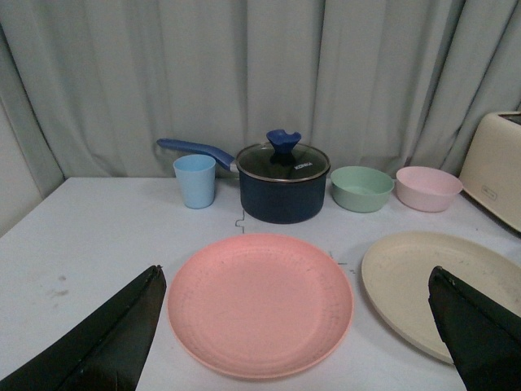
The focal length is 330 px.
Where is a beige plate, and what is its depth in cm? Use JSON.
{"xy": [407, 281], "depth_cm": 44.3}
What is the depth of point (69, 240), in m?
0.53
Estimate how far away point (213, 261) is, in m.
0.47
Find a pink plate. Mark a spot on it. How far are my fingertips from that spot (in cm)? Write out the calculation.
Where the fingertips would meet: at (288, 268), depth: about 10.2 cm
Pink plate: at (260, 304), depth: about 41.7 cm
Forward = object depth - fingertip depth = 41.7 - 10.2 = 31.5 cm
Right of the fingertips: about -0.8 cm
Down from the fingertips: about 11.2 cm
Distance = sqrt(forward^2 + right^2 + down^2) = sqrt(31.5^2 + (-0.8)^2 + 11.2^2) = 33.4 cm
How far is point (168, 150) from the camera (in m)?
0.67
